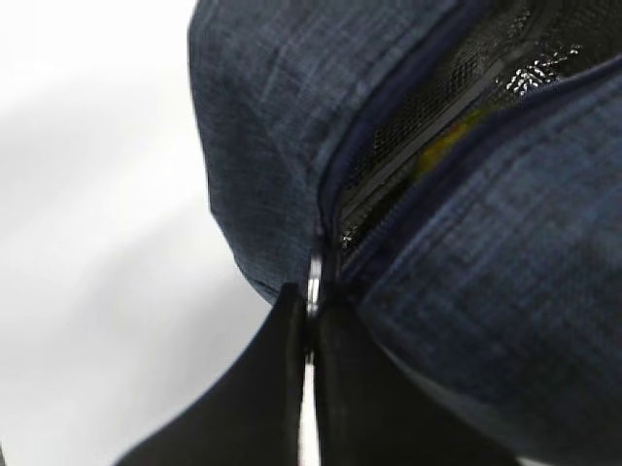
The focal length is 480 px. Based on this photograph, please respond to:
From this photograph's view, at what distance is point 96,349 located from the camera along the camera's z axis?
0.29 metres

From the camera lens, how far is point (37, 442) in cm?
26.6

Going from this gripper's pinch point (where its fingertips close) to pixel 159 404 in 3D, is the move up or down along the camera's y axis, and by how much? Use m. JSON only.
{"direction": "down", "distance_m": 0.078}

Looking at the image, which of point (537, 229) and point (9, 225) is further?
point (9, 225)

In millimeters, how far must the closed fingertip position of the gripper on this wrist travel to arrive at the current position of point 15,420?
247

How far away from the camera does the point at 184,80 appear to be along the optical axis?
0.39 meters

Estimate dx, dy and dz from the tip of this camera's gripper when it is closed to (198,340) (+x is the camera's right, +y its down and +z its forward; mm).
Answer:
(-65, 47, 155)

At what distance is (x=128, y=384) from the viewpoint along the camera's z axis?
27.2 cm

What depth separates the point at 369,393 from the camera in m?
0.07

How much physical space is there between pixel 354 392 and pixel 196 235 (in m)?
0.25

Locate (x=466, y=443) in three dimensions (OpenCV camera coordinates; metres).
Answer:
(0.019, 0.028, 0.059)

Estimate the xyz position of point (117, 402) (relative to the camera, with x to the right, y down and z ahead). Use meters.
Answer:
(-0.109, 0.104, 0.268)

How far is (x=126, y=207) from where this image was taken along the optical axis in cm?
33.7

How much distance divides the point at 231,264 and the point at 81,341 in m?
0.10

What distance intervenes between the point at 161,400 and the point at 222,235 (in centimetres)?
10.2

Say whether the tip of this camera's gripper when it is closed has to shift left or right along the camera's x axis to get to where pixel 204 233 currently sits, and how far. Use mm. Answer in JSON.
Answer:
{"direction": "left", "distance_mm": 70}

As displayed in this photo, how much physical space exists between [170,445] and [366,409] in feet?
0.09

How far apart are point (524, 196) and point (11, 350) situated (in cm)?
32.3

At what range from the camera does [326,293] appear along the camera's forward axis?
4.30 inches

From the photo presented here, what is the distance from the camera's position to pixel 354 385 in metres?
0.07

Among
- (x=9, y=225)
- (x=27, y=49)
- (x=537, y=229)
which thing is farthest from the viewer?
(x=27, y=49)

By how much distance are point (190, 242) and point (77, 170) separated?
124 millimetres

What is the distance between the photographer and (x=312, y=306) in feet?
0.34

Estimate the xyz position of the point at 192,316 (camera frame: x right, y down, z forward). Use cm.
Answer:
(-7.2, 6.0, 28.4)

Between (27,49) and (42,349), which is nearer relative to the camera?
(42,349)

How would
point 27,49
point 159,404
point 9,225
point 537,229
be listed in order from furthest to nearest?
point 27,49 > point 9,225 > point 159,404 > point 537,229
